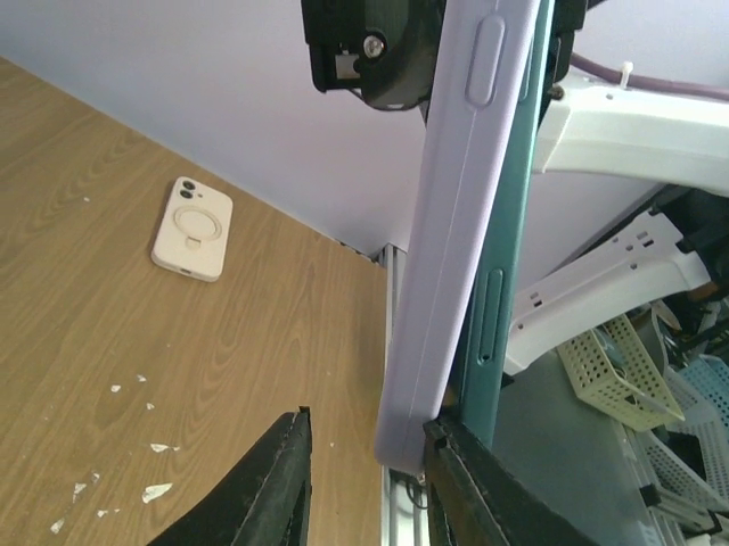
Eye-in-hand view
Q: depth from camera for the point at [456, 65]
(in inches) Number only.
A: 2.5
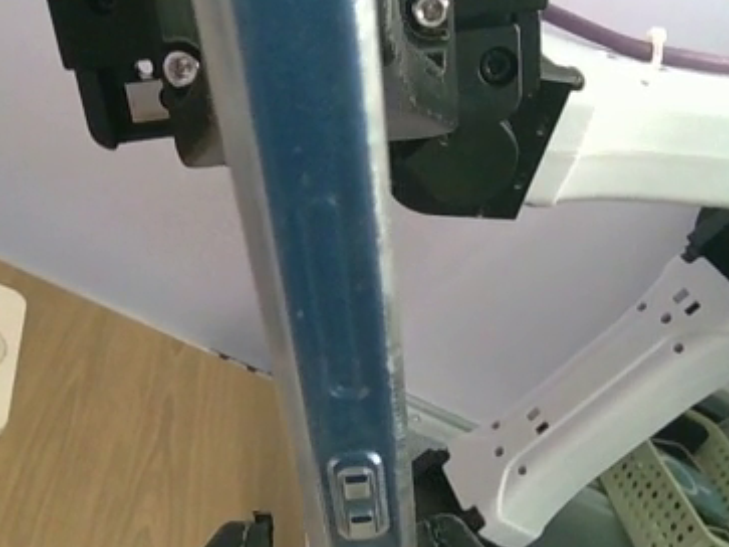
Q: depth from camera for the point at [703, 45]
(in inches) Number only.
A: 26.3
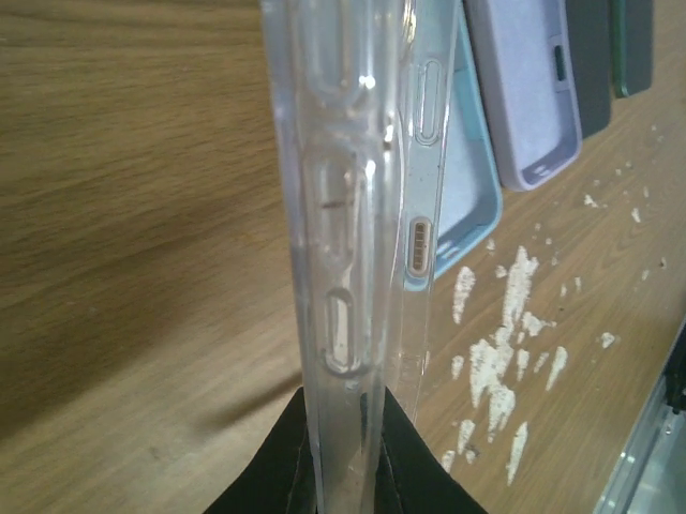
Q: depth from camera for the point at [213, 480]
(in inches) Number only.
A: 4.8
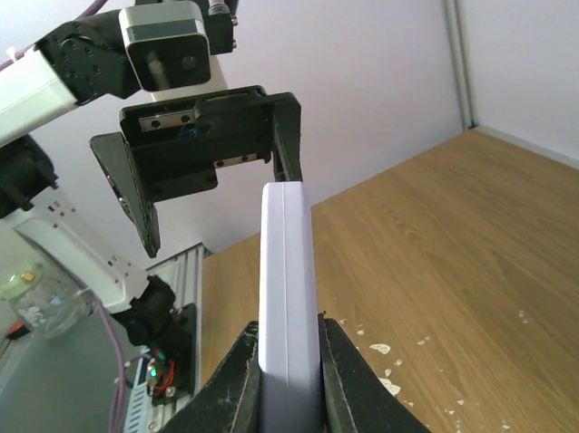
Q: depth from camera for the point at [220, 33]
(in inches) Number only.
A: 8.0
